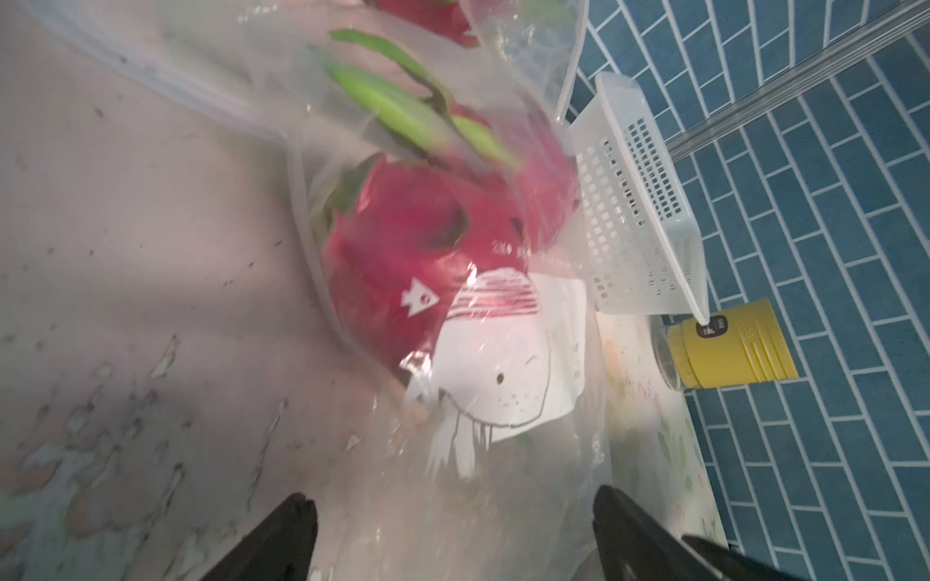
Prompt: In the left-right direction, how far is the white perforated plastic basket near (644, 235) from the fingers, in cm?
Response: Roughly 19.3 centimetres to the right for the white perforated plastic basket near (644, 235).

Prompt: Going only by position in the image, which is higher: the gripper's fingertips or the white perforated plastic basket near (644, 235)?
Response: In the image, the white perforated plastic basket near (644, 235) appears higher than the gripper's fingertips.

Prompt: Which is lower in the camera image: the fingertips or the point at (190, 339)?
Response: In the camera image, the fingertips appear lower than the point at (190, 339).

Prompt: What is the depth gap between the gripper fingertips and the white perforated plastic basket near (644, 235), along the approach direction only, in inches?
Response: Around 10.4 inches forward.

